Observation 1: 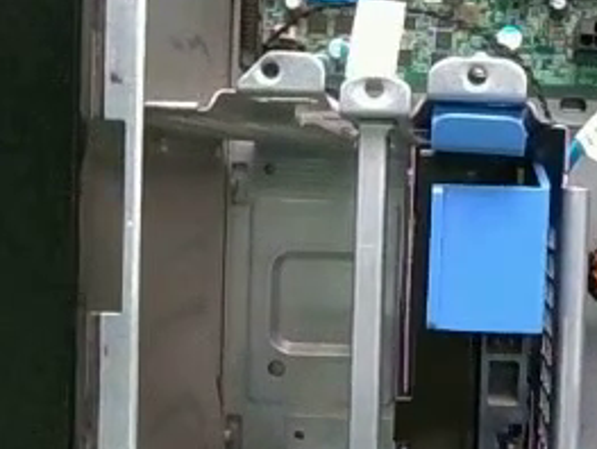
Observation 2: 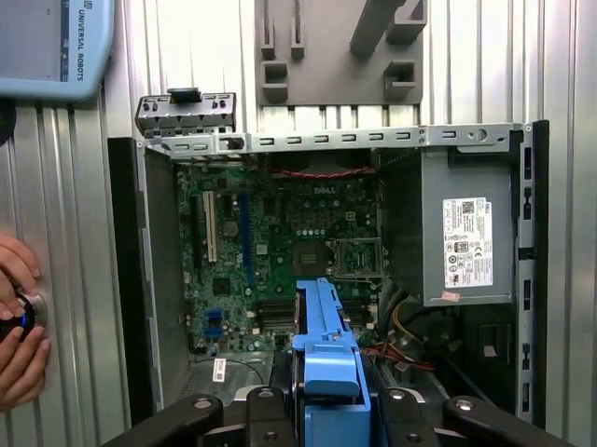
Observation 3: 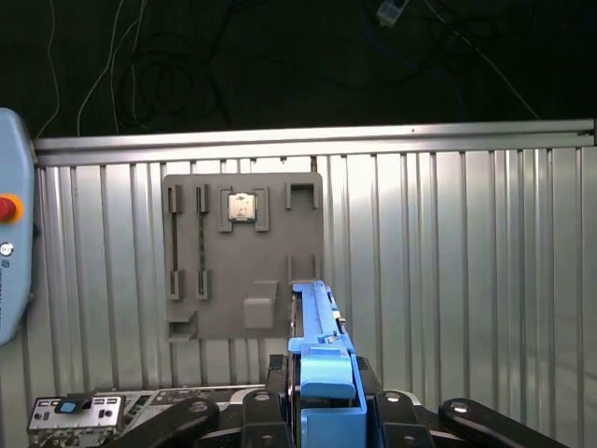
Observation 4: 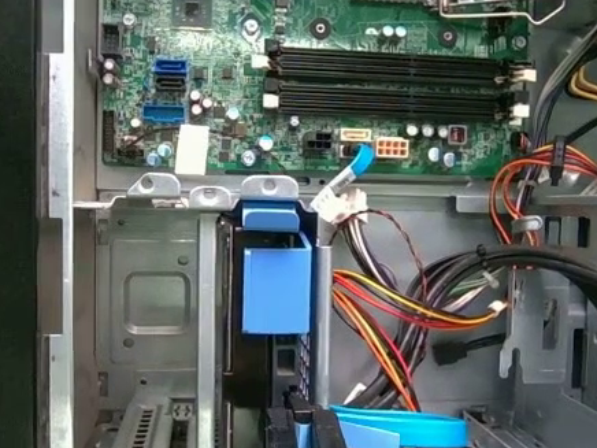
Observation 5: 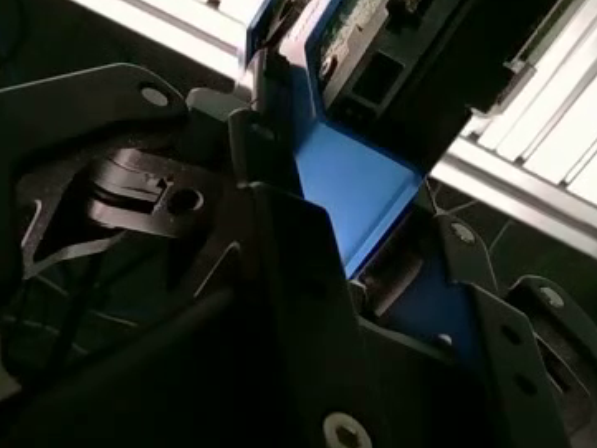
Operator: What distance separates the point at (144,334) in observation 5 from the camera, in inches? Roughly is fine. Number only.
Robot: 3
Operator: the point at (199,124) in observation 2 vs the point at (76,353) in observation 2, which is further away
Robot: point at (76,353) in observation 2
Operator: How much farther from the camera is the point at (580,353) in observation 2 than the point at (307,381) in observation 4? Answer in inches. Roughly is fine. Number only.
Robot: 13
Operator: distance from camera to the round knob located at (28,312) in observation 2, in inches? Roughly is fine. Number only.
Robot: 18
